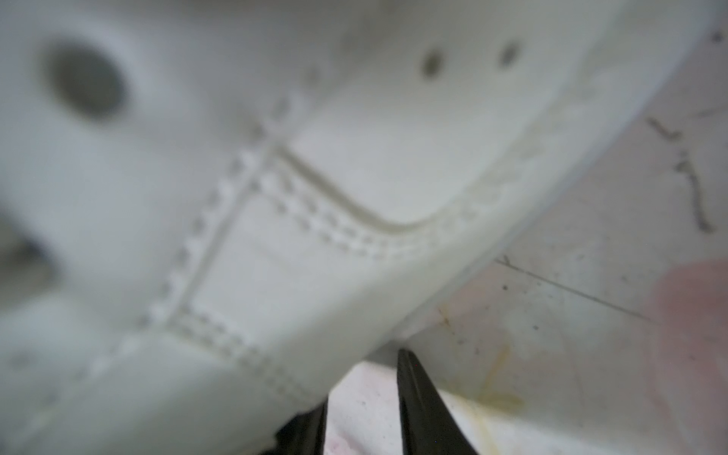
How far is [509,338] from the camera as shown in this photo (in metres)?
0.081

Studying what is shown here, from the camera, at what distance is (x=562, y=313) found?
0.244 ft

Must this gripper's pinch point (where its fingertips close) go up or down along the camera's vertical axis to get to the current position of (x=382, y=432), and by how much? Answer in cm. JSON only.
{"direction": "down", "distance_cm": 3.3}

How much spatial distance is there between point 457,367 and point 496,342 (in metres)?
0.016

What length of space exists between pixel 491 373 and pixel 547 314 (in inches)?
1.06

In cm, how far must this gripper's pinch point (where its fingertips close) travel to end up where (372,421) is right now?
3.3

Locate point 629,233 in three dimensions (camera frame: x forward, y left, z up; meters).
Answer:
(0.064, -0.068, -0.003)

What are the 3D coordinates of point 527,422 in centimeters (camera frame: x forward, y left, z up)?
(8.7, -5.7, -6.4)

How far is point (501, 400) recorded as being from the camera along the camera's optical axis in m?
0.088

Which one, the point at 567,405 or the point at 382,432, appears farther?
the point at 382,432

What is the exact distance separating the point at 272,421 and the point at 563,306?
8.7cm

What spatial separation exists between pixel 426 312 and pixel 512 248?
0.110ft

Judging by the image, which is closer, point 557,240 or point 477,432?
point 557,240

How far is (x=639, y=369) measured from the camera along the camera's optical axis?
7.2cm

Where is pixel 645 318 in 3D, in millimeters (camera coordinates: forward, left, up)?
(68, -76, -24)

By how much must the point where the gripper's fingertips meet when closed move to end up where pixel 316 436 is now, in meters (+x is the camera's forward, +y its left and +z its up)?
(-0.021, 0.014, -0.008)

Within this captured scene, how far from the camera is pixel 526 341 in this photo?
8.0 centimetres

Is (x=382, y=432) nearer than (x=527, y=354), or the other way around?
(x=527, y=354)

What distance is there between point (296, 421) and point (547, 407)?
0.080 metres

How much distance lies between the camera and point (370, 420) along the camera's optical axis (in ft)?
0.360

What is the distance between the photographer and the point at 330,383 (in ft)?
0.264

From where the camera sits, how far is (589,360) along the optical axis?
75mm

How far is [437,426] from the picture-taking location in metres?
0.062

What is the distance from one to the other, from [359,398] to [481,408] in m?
0.048
